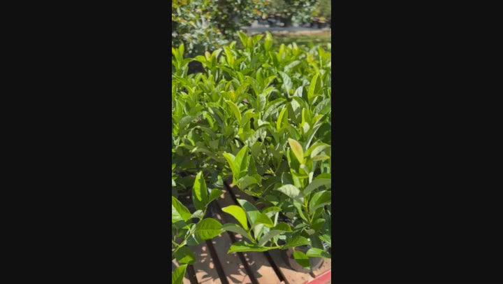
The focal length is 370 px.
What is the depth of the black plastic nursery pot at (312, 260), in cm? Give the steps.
Opposite edges: (284, 258), (323, 258)
Real size ≈ 16.4 cm
Size in pixels = 323 - 284 = 39 px
Distance from the camera = focal length · real size / size in pixels = 370 · 16.4 / 39 = 155.6 cm
